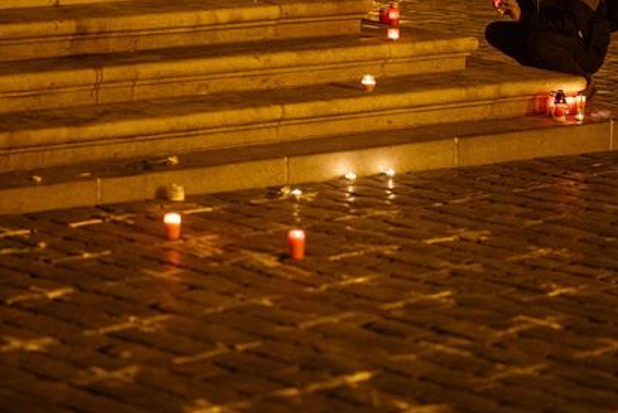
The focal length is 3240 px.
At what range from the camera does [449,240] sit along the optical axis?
14.9 m

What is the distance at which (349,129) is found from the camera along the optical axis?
17.6 meters

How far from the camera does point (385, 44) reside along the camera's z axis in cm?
1881

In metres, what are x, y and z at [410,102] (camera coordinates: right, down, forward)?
(0.56, -0.58, 17.96)

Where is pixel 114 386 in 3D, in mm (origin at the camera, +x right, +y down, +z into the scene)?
(-689, 638, 11474)

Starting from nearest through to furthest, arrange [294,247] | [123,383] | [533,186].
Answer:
[123,383]
[294,247]
[533,186]

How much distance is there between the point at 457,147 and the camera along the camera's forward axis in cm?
1735

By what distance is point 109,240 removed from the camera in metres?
14.6

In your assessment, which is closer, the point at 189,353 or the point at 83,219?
the point at 189,353

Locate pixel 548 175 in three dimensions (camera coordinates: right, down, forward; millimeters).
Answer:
(1269, -163, 17195)

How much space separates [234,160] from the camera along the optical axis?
16.3 metres

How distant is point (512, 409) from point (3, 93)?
591 cm

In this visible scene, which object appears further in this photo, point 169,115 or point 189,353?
point 169,115

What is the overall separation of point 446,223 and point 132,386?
13.6 ft

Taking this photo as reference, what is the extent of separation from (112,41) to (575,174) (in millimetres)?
2721

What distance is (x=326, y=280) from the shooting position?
13.8 metres

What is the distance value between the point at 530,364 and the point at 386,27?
7.88 metres

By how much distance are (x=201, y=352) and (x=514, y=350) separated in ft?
3.92

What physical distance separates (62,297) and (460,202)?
11.3ft

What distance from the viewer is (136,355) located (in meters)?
12.0

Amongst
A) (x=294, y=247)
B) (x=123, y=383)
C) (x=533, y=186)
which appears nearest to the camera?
(x=123, y=383)

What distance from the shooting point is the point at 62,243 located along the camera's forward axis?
47.3ft

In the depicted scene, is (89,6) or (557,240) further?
(89,6)
